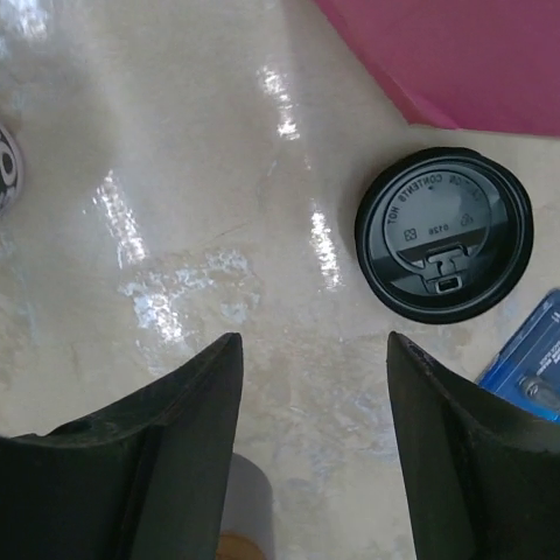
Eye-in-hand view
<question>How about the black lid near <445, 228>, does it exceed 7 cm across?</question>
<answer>yes</answer>
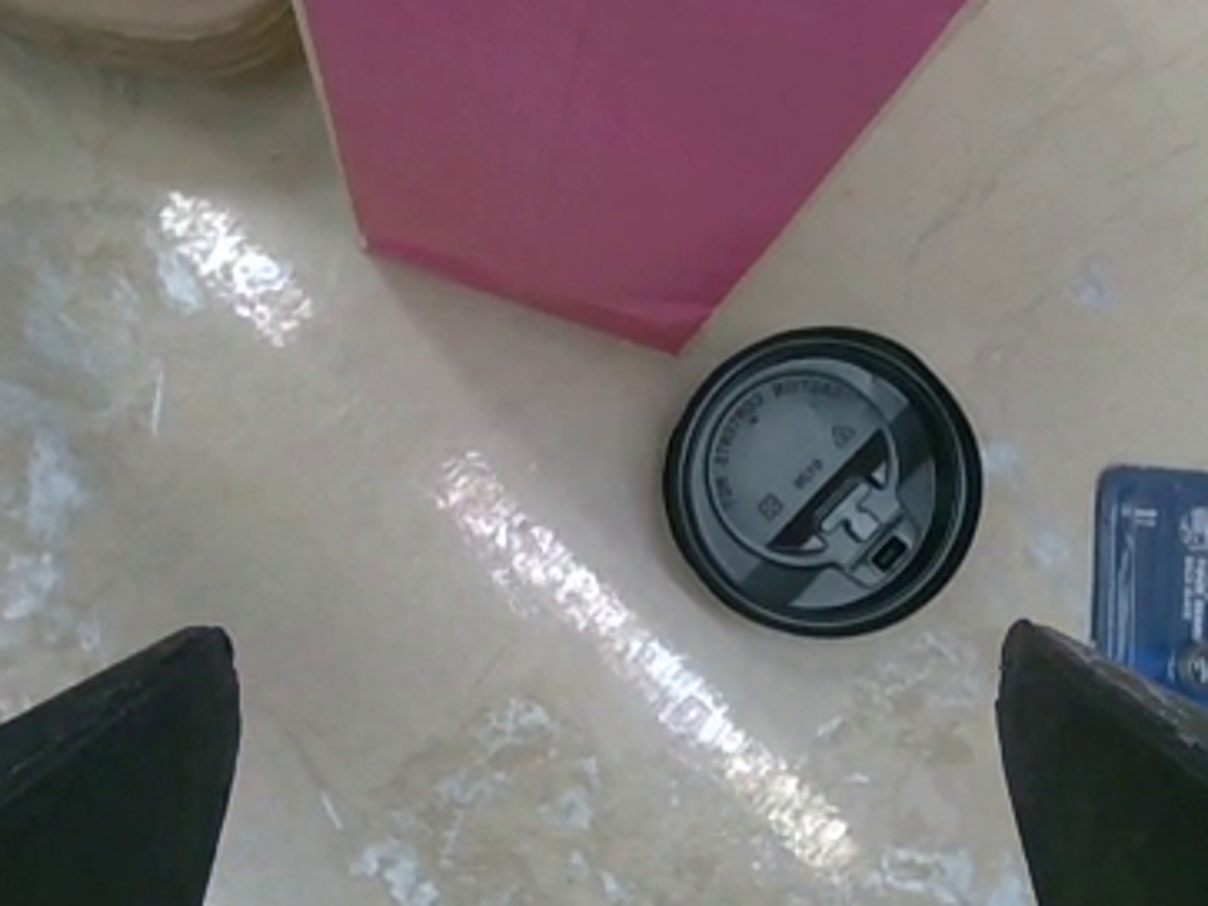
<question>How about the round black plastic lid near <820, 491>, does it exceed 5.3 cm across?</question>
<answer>yes</answer>
